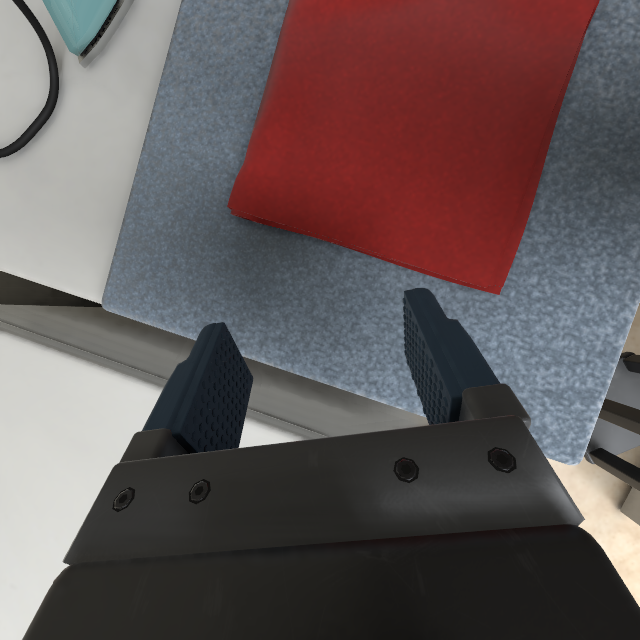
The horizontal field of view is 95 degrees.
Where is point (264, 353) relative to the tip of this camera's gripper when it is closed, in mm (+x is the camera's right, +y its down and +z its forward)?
(-42, 17, 87)

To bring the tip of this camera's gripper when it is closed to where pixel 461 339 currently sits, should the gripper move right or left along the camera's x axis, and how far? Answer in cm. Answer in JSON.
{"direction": "right", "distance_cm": 4.3}

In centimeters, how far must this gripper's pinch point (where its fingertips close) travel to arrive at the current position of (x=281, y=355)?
9.2

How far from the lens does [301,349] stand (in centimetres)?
21.5

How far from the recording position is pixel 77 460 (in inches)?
10.10

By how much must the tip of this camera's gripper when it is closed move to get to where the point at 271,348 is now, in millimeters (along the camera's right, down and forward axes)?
(-36, 13, 86)

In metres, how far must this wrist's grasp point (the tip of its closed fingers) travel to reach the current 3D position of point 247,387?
0.042

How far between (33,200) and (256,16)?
242 millimetres

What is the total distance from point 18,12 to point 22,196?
161 millimetres

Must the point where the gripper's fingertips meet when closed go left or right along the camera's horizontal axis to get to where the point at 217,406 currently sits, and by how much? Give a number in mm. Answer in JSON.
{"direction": "left", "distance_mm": 38}

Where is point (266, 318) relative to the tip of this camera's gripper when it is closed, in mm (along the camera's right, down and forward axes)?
(-40, -10, 86)

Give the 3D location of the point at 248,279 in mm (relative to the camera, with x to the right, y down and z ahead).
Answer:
(-54, -31, 218)

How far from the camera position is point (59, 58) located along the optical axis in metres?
0.251

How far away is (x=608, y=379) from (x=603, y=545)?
1.341 meters

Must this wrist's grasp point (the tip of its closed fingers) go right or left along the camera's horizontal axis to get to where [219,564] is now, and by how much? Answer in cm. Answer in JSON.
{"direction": "left", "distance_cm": 1.7}

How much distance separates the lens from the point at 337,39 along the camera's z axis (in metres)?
0.205

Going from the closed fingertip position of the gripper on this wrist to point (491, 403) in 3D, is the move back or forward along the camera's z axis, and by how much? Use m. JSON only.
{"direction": "back", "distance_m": 0.062}

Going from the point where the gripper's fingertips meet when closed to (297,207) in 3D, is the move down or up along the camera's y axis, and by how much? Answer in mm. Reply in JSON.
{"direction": "up", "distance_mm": 90}

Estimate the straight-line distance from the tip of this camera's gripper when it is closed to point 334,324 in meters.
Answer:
0.082

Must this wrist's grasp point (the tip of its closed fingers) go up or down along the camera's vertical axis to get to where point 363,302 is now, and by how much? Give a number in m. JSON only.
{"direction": "up", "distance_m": 0.021}
